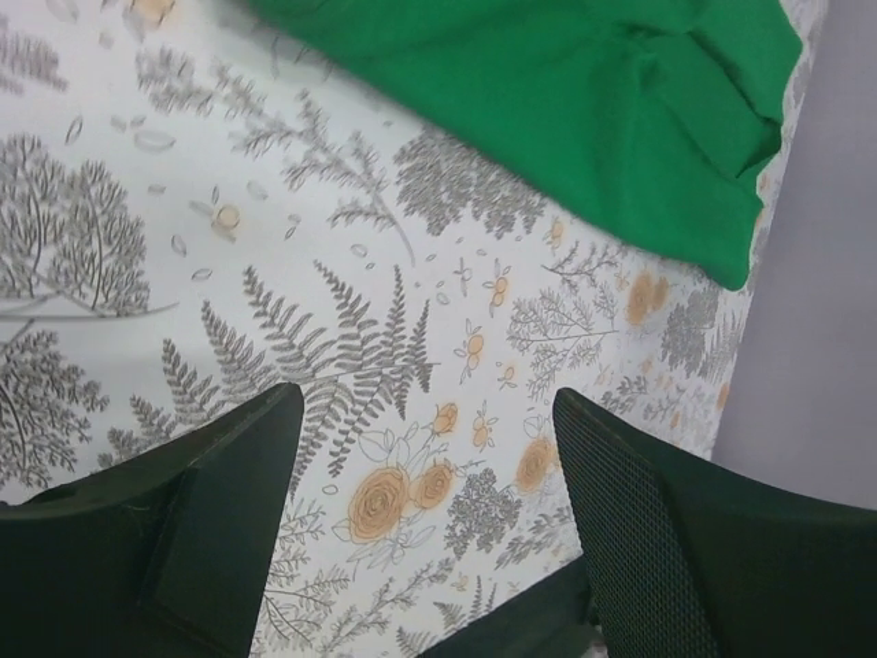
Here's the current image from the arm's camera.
> how far is the green cloth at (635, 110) in front of gripper along the direction its pointing
No need to be exact. Say it as you would aloud.
Nine inches
> The green cloth, left or right of the fingertips, and how much? No need to be exact. Say it as you would aloud.
Right five inches
